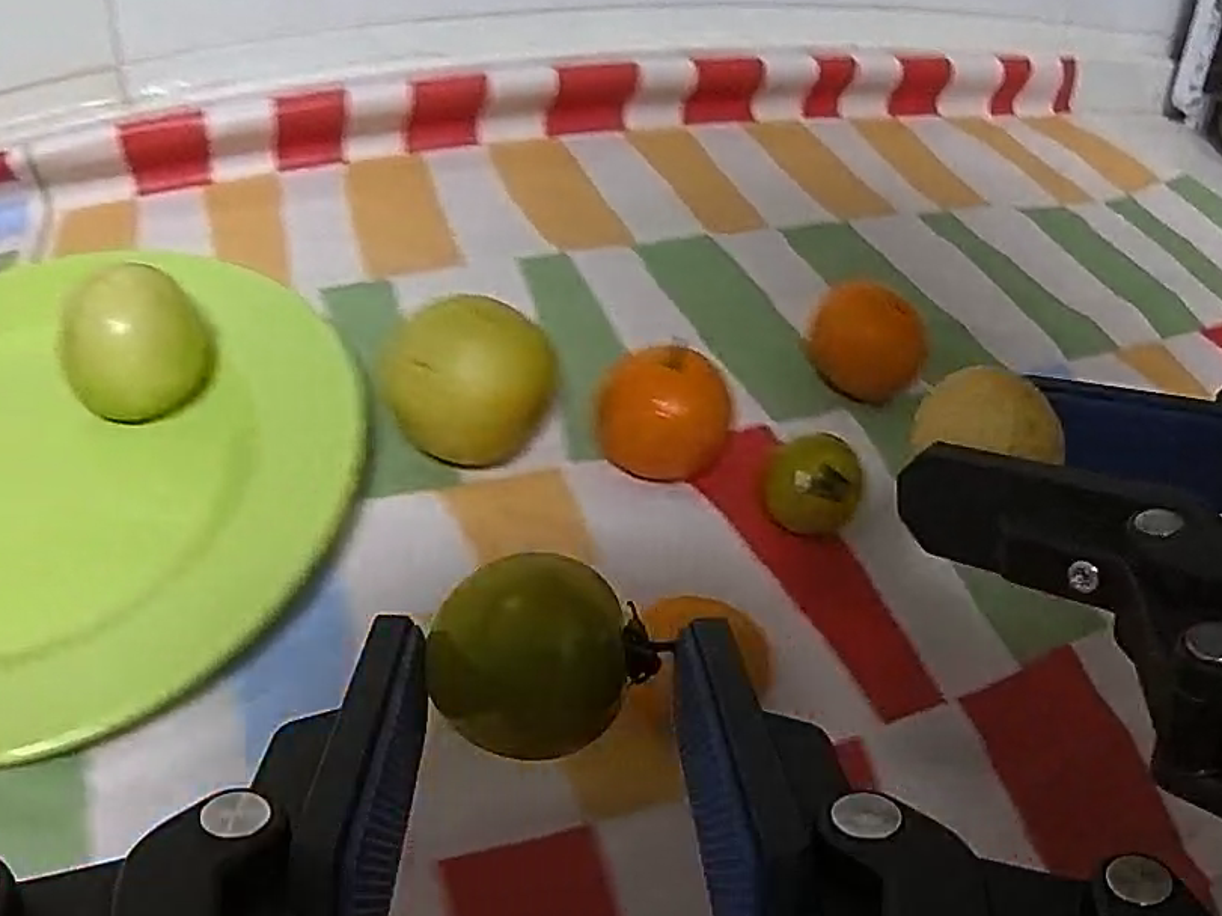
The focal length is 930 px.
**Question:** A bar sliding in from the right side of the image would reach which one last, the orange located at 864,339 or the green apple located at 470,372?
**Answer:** the green apple

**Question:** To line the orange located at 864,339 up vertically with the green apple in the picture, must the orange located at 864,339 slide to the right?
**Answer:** no

